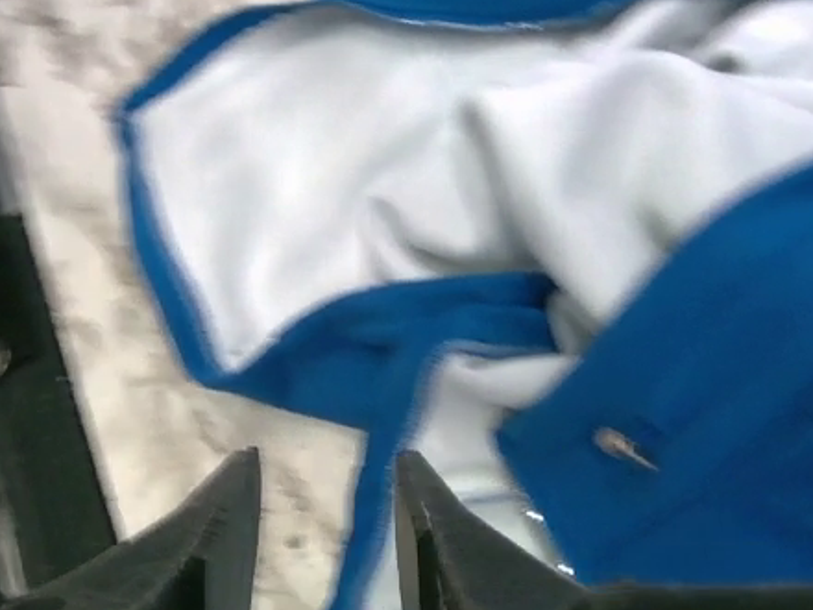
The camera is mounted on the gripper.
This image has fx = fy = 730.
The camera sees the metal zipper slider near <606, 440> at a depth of 11 in.
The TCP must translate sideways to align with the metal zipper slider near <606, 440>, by 4 in to the right.
